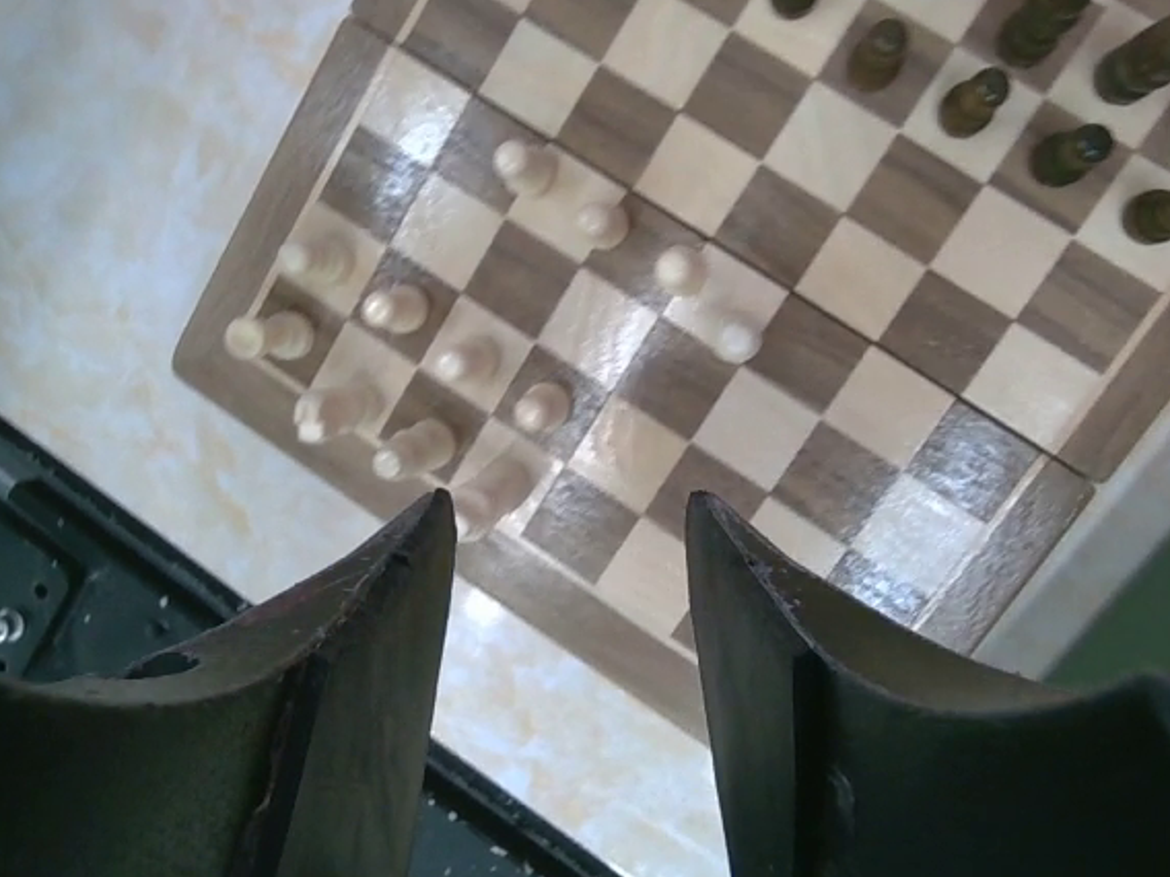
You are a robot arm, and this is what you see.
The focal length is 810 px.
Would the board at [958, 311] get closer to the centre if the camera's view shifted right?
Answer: yes
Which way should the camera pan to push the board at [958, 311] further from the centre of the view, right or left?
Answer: left
